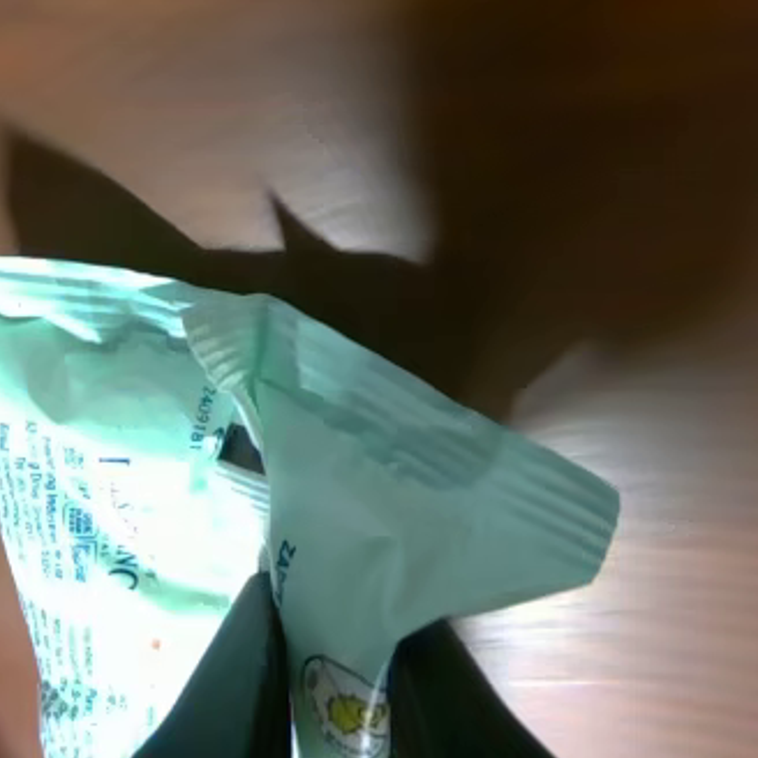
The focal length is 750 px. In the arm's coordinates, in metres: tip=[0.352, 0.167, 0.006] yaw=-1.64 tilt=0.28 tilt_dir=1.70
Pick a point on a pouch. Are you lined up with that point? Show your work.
Pouch: pixel (125, 521)
Where the gripper would land: (349, 539)
Offset right in the picture ≈ -0.024 m
Offset up in the picture ≈ 0.013 m
Picture right, in the arm's axes = (cos(yaw), sin(yaw)) = (cos(-1.64), sin(-1.64)) = (-0.069, -0.998)
Picture up, in the arm's axes = (-sin(yaw), cos(yaw)) = (0.998, -0.069)
Move = offset right × picture right + offset up × picture up = -0.024 × (-0.069, -0.998) + 0.013 × (0.998, -0.069) = (0.015, 0.023) m
Goal = tip + move = (0.352, 0.167) + (0.015, 0.023) = (0.367, 0.190) m
Distance to move = √(0.015² + 0.023²) = 0.027 m
Lined up (within 0.02 m)? 0.027 ≥ 0.02, so no
